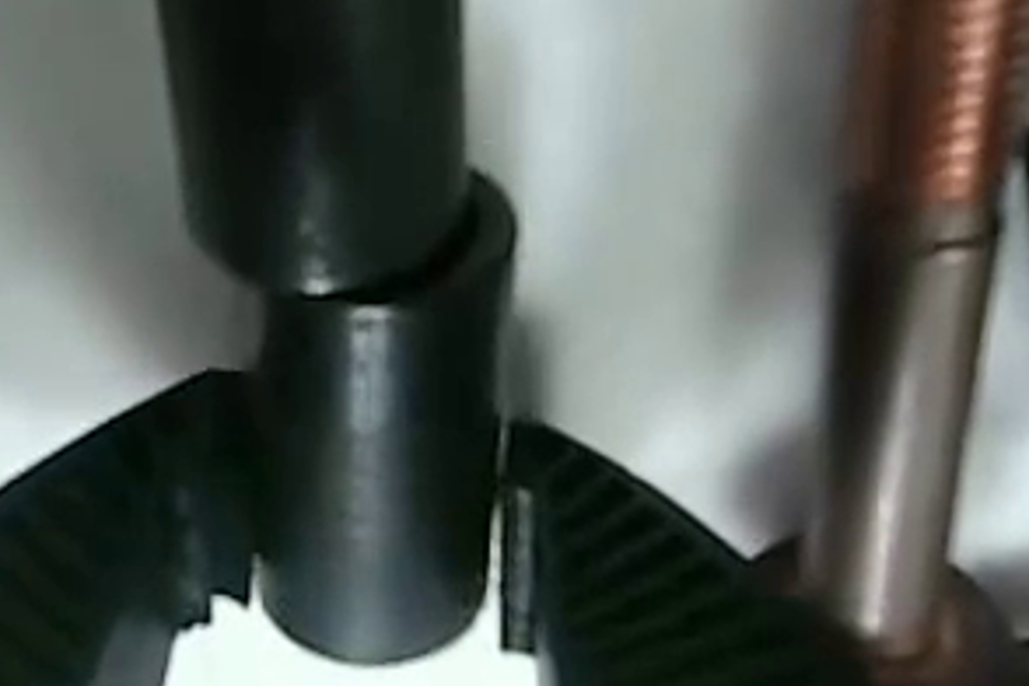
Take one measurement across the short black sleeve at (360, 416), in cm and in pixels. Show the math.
Physical span ≈ 1.8 cm
Edge pixels: (258, 409), (499, 427)
Apparent span = √((499 - 258)² + (427 - 409)²) = 242 px
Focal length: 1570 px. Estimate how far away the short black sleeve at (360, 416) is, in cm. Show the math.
Distance from the camera = focal length × physical span / apparent span = 1570 × 1.8 / 242 = 11.7 cm
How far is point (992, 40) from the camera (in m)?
0.105
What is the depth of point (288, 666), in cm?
15.6
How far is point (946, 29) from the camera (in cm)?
10.5
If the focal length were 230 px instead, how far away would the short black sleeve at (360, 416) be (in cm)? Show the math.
Distance from the camera = focal length × physical span / apparent span = 230 × 1.8 / 242 = 1.7 cm
